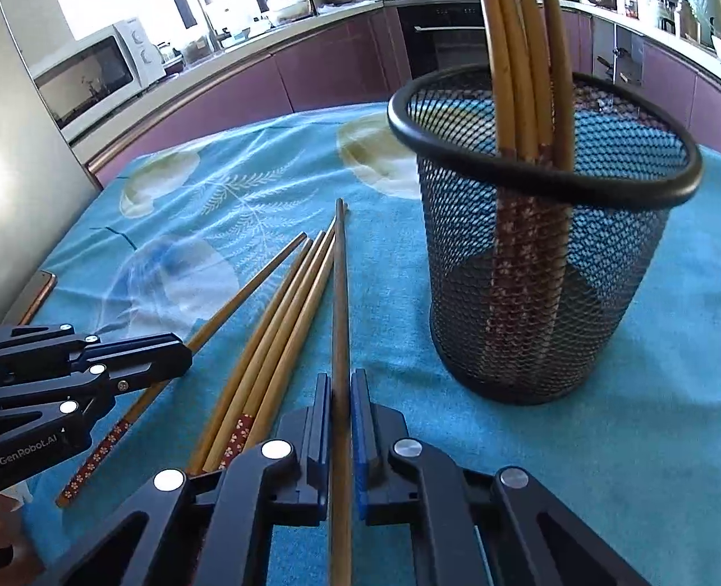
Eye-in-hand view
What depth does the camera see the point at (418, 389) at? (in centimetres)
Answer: 13.0
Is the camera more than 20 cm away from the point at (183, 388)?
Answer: no
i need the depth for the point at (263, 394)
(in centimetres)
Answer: 13.8
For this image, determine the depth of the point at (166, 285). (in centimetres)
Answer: 20.8
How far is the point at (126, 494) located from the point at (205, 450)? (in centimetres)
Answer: 5.5
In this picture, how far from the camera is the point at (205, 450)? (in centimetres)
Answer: 12.4
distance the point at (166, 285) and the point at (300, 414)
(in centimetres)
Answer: 16.5
